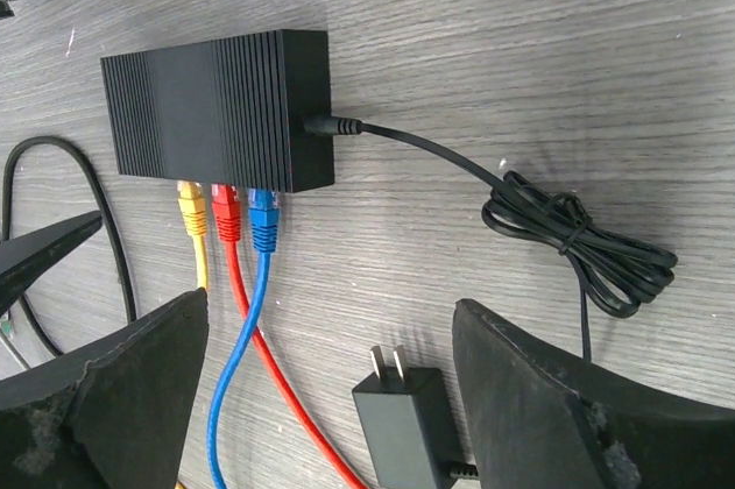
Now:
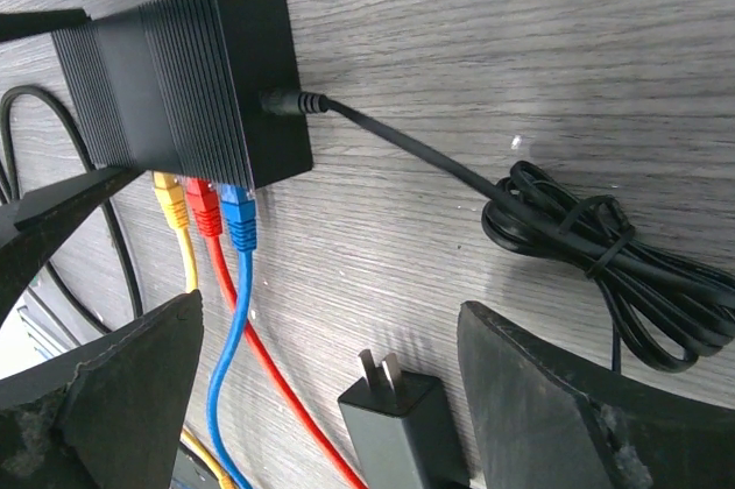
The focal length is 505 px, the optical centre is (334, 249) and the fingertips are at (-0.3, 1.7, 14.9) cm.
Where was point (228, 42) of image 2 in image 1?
[287, 75]
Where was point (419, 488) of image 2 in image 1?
[426, 461]
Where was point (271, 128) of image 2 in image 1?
[309, 147]
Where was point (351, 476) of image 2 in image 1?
[351, 483]
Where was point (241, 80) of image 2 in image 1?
[291, 106]
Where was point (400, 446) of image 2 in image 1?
[410, 421]
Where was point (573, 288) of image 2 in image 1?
[548, 272]
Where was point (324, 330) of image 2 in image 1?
[332, 340]
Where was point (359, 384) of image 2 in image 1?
[369, 378]
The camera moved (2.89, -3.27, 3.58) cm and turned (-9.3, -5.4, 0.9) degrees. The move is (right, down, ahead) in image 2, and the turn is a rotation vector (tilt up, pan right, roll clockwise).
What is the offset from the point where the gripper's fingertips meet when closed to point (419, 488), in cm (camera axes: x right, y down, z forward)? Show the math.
Match in image 1: (426, 461)
Lens distortion: small
With the camera's turn undone = (426, 461) rotated by (9.3, 5.4, -0.9) degrees = (473, 372)
Shift in y = 372 − 488 = -116 px
Pixels from centre = 372 − 249 = 123 px
Depth = (focal length × move down − pixels from centre × move ahead) ÷ shift = (505 × (-3.27) − 123 × 3.58) ÷ (-116) = (-1651.35 − 440.34) ÷ (-116) = -2091.69 ÷ (-116) = 18.0 cm
Right of the camera = (x − centre x) × depth ÷ focal length = (419 − 334) × 18.0 ÷ 505 = 3.0 cm
Down from the camera = (y − centre y) × depth ÷ focal length = (488 − 249) × 18.0 ÷ 505 = 8.5 cm
From the fingertips = (right, down, depth) − fingertips = (3.0, 8.5, 18.0) − (-0.3, 1.7, 14.9) = (3.3, 6.8, 3.1) cm
Is that point where the fingertips would close? no
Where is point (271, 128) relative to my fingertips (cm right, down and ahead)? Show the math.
Match in image 1: (309, 147)
Lens distortion: small
With the camera's turn undone = (309, 147) rotated by (9.3, 5.4, -0.9) degrees = (354, 58)
Shift in x = 354 − 271 = 83 px
Pixels from centre = 354 − 334 = 20 px
Depth = (focal length × move right − pixels from centre × move ahead) ÷ shift = (505 × 2.89 − 20 × 3.58) ÷ 83 = (1459.45 − 71.6) ÷ 83 = 1387.85 ÷ 83 = 16.7 cm
Right of the camera = (x − centre x) × depth ÷ focal length = (271 − 334) × 16.7 ÷ 505 = -2.1 cm
Down from the camera = (y − centre y) × depth ÷ focal length = (128 − 249) × 16.7 ÷ 505 = -4.0 cm
From the fingertips = (right, down, depth) − fingertips = (-2.1, -4.0, 16.7) − (-0.3, 1.7, 14.9) = (-1.8, -5.7, 1.8) cm
Is that point where the fingertips would close? no
